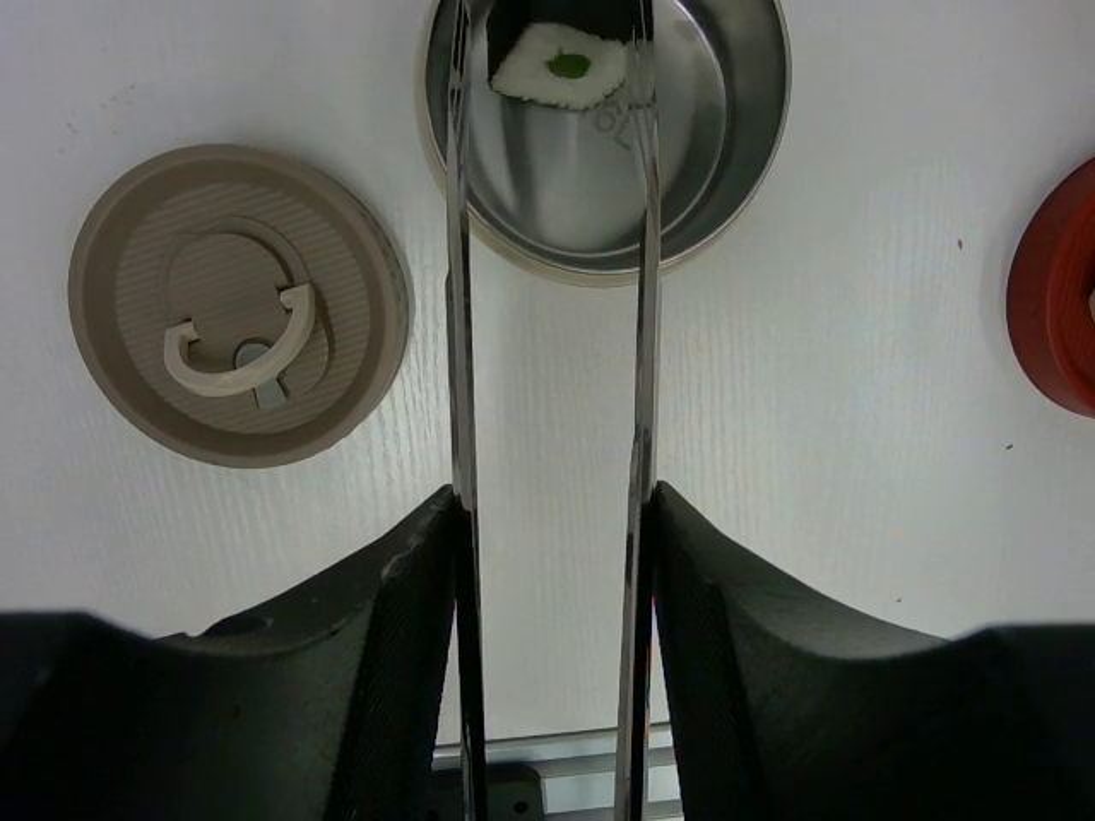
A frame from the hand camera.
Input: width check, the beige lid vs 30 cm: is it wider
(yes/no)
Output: no
